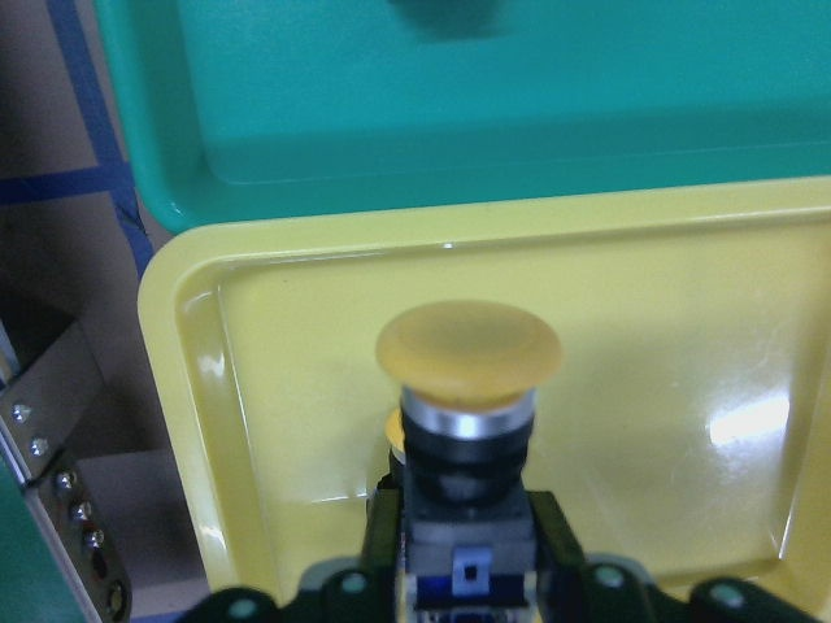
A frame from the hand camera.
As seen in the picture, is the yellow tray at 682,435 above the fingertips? yes
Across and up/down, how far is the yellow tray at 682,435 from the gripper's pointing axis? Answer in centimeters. right 12.4 centimeters and down 2.3 centimeters
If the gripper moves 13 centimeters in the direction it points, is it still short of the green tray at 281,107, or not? no
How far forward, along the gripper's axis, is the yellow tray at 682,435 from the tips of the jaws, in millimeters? 150 millimeters
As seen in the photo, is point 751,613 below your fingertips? yes
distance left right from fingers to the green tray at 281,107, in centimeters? left 6.5 centimeters
